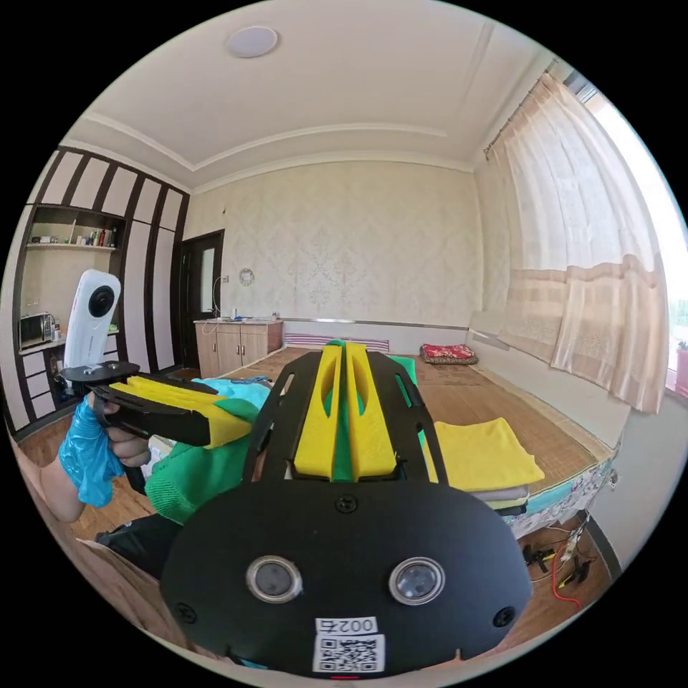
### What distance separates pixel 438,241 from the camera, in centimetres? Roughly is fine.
approx. 255 centimetres

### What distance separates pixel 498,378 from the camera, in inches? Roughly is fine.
approx. 68 inches

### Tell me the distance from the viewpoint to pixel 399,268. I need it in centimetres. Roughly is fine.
approx. 269 centimetres

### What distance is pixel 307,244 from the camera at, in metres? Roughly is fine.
approx. 2.78 metres

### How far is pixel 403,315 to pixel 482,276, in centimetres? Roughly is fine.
approx. 143 centimetres

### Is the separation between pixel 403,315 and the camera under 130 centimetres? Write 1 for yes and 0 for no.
0

